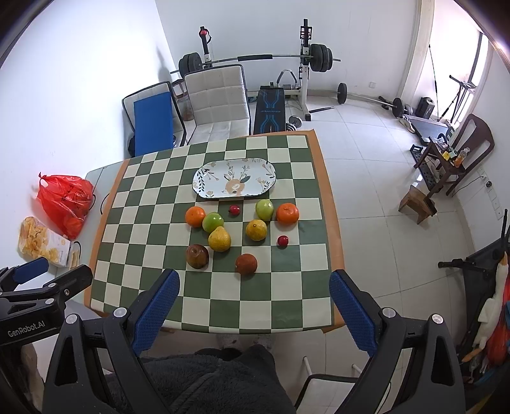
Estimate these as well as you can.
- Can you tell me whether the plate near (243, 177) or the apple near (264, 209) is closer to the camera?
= apple
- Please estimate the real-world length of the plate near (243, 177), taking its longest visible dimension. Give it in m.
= 0.280
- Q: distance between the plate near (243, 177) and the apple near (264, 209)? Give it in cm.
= 16.5
